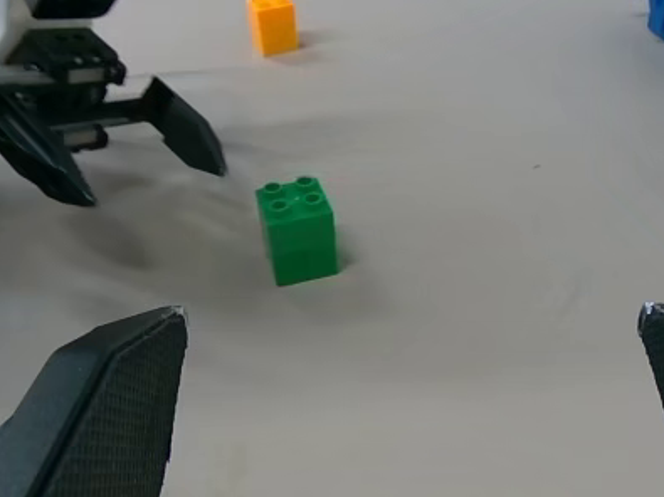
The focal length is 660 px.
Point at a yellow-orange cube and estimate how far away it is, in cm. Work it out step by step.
Pixel: (271, 14)
Edges: (251, 25), (294, 18)
Size in the image = sqrt((294 - 251)**2 + (25 - 18)**2) = 44 px
Actual size ~ 3.6 cm
Distance = focal length * actual size / size in the image = 660 * 3.6 / 44 = 54.0 cm
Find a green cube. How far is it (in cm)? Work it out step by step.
Pixel: (295, 209)
Edges: (290, 184), (309, 280)
Size in the image = sqrt((309 - 290)**2 + (280 - 184)**2) = 98 px
Actual size ~ 4.8 cm
Distance = focal length * actual size / size in the image = 660 * 4.8 / 98 = 32.3 cm
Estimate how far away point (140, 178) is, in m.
0.422
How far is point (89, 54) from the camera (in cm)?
34.9
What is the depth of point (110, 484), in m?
0.071
